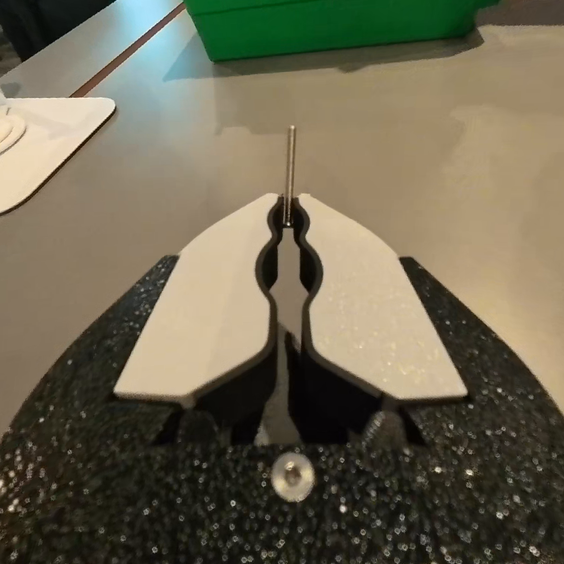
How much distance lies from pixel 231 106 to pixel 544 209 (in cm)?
25.6

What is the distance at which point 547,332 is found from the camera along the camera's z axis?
164 millimetres

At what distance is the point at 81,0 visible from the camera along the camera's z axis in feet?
3.064

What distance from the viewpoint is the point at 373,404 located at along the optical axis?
0.227 ft

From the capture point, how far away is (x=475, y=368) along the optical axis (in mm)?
71

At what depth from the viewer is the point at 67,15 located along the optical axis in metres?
0.913

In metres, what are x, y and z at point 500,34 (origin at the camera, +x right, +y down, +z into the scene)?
(0.208, -0.238, 0.305)

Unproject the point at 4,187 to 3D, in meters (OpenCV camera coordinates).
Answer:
(-0.226, -0.081, 0.293)

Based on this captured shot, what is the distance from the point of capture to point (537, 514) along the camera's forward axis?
0.055 m

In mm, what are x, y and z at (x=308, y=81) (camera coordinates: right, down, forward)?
(25, -193, 315)

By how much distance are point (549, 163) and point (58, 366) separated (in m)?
0.267

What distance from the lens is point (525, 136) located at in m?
0.228

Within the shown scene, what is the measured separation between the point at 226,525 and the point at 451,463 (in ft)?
0.103

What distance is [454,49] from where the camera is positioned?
303 millimetres

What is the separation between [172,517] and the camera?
0.052 meters
